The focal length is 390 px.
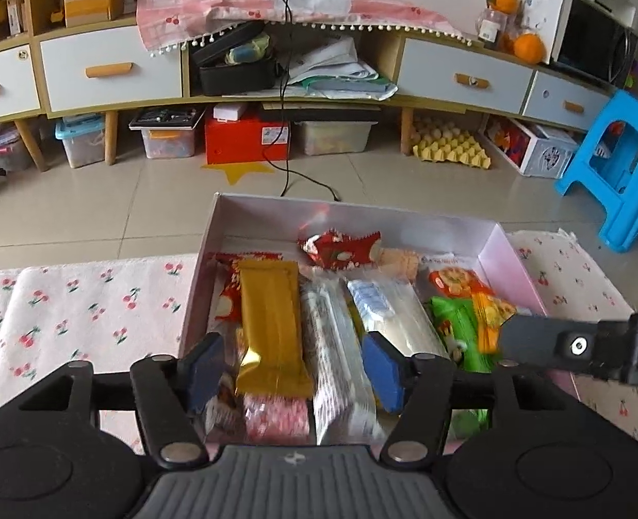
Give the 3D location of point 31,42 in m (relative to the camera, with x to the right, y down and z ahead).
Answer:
(-0.661, -0.507, 0.596)

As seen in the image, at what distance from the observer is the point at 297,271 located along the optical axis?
251mm

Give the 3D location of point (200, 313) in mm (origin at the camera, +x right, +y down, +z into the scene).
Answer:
(-69, 32, 215)

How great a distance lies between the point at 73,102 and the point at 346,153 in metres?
0.761

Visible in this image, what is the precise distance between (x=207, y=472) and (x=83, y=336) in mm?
222

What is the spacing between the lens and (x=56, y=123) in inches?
31.95

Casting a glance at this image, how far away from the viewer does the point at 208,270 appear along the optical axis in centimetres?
24.0

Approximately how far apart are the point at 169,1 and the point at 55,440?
931 millimetres

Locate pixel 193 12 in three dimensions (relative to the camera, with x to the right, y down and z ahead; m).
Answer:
(-0.269, -0.546, 0.687)

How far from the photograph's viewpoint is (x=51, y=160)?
888 mm

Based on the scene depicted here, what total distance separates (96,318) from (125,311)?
0.023 metres

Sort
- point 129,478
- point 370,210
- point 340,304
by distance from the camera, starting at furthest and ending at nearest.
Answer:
point 370,210 → point 340,304 → point 129,478

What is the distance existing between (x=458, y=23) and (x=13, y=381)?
1.338 metres

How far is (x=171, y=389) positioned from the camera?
0.285 ft

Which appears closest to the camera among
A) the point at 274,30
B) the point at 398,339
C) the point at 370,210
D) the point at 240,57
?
the point at 398,339

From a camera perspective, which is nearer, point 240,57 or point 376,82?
point 240,57

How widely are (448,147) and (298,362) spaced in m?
1.119

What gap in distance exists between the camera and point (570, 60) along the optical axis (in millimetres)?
899

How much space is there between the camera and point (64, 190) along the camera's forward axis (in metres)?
0.825

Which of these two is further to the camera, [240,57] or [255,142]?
[255,142]

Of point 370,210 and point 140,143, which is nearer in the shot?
point 370,210

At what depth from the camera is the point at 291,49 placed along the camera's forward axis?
900mm

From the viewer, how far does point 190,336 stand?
19.6cm
